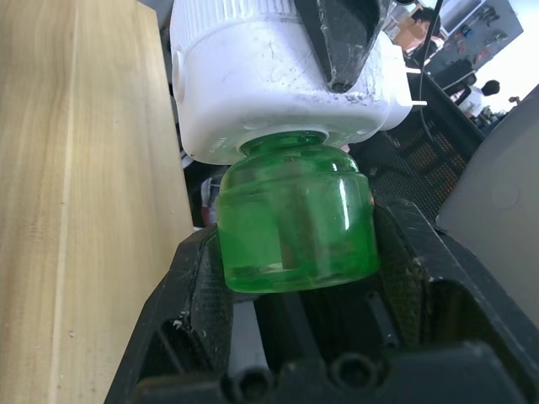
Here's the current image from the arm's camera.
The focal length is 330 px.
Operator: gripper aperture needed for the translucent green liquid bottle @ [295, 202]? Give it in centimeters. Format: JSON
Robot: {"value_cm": 4.0}
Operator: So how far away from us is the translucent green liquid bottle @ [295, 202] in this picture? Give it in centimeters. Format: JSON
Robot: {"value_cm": 7.7}
